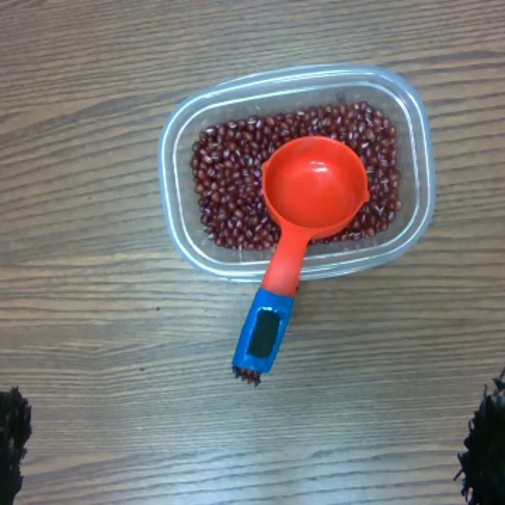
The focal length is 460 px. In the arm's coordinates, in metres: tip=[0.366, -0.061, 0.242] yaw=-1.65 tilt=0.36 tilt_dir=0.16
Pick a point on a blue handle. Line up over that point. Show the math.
Blue handle: at (263, 334)
Where the gripper would land: (282, 288)
Gap right in the picture ≈ -0.010 m
Gap up in the picture ≈ -0.025 m
Picture right, in the arm's axes = (cos(yaw), sin(yaw)) = (cos(-1.65), sin(-1.65)) = (-0.079, -0.997)
Picture up, in the arm's axes = (-sin(yaw), cos(yaw)) = (0.997, -0.079)
Move = gap right · picture right + gap up · picture up = -0.010 · (-0.079, -0.997) + (-0.025) · (0.997, -0.079) = (-0.024, 0.012) m
New position = tip + move = (0.366, -0.061) + (-0.024, 0.012) = (0.342, -0.049) m
Distance to move = √((-0.024)² + 0.012²) = 0.027 m
Lined up to begin with (within 0.02 m)? 0.027 ≥ 0.02, so no
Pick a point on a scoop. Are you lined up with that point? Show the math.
Scoop: at (316, 176)
Where the gripper would land: (282, 288)
Gap right in the picture ≈ 0.020 m
Gap up in the picture ≈ 0.067 m
Picture right, in the arm's axes = (cos(yaw), sin(yaw)) = (cos(-1.65), sin(-1.65)) = (-0.079, -0.997)
Picture up, in the arm's axes = (-sin(yaw), cos(yaw)) = (0.997, -0.079)
Move = gap right · picture right + gap up · picture up = 0.020 · (-0.079, -0.997) + 0.067 · (0.997, -0.079) = (0.065, -0.025) m
New position = tip + move = (0.366, -0.061) + (0.065, -0.025) = (0.431, -0.086) m
Distance to move = √(0.065² + (-0.025)²) = 0.070 m
Lined up (within 0.02 m)? 0.070 ≥ 0.02, so no
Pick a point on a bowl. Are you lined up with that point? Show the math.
Bowl: at (288, 90)
Where the gripper would land: (282, 288)
Gap right in the picture ≈ 0.002 m
Gap up in the picture ≈ 0.116 m
Picture right, in the arm's axes = (cos(yaw), sin(yaw)) = (cos(-1.65), sin(-1.65)) = (-0.079, -0.997)
Picture up, in the arm's axes = (-sin(yaw), cos(yaw)) = (0.997, -0.079)
Move = gap right · picture right + gap up · picture up = 0.002 · (-0.079, -0.997) + 0.116 · (0.997, -0.079) = (0.115, -0.011) m
New position = tip + move = (0.366, -0.061) + (0.115, -0.011) = (0.481, -0.072) m
Distance to move = √(0.115² + (-0.011)²) = 0.116 m
Lined up (within 0.02 m)? 0.116 ≥ 0.02, so no
